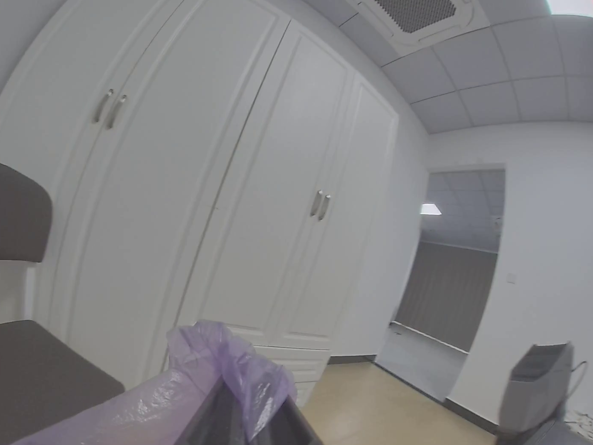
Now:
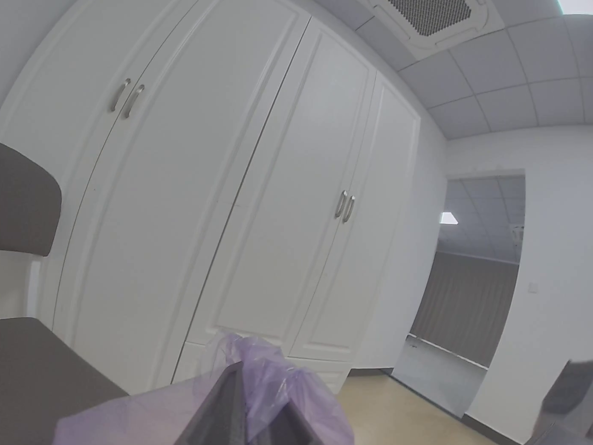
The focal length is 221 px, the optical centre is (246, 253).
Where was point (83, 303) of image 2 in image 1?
[76, 303]
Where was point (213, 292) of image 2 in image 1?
[197, 289]
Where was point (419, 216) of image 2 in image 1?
[399, 209]
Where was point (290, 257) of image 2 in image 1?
[268, 254]
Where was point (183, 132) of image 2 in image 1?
[164, 140]
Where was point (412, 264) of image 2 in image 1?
[392, 255]
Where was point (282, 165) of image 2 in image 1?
[259, 168]
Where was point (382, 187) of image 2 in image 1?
[357, 185]
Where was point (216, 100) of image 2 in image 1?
[196, 107]
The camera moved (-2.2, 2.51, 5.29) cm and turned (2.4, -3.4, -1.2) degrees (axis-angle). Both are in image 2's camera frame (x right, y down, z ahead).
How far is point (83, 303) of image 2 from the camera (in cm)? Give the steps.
Same point in image 1: (76, 303)
Lens distortion: too large to triangulate
Estimated depth ≈ 52.8 cm
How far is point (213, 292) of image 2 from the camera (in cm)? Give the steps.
Same point in image 1: (197, 289)
Lens distortion: small
Corrected for the turn = (197, 289) rotated by (-2.4, 3.4, 1.2) degrees = (209, 297)
Parallax in y = 297 - 292 = 5 px, too small to triangulate
Estimated depth ≈ 65.6 cm
